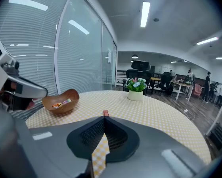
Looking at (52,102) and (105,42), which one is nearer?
(52,102)

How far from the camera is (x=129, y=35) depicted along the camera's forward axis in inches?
97.55

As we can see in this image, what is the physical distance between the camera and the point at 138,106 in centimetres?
38.4

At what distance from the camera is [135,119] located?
277 mm

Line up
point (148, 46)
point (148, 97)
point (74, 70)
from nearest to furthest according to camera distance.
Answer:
1. point (148, 97)
2. point (74, 70)
3. point (148, 46)

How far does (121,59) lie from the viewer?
4.073 m

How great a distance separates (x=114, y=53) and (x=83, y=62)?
7.097 feet

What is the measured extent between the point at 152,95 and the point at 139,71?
75.15 inches

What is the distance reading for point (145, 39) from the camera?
7.692 feet

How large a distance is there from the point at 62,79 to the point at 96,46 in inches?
37.97

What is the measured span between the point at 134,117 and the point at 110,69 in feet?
6.474

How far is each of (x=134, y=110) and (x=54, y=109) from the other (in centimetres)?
43.0

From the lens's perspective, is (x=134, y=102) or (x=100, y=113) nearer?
(x=100, y=113)

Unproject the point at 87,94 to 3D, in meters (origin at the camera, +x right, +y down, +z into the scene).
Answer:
(-0.228, 0.054, 0.563)

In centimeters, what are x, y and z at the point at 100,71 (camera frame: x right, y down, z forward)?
(-25.5, -40.8, 136.3)

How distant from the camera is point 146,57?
3.434m

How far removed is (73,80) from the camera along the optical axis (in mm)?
687

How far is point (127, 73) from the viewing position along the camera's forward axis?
3.745ft

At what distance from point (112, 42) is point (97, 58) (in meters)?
1.426

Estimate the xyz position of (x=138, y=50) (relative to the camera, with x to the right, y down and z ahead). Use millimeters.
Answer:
(1475, -1966, 2650)

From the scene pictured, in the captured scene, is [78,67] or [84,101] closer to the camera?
[84,101]

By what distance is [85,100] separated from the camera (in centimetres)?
45.1

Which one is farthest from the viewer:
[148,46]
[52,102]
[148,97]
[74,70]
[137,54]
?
[137,54]
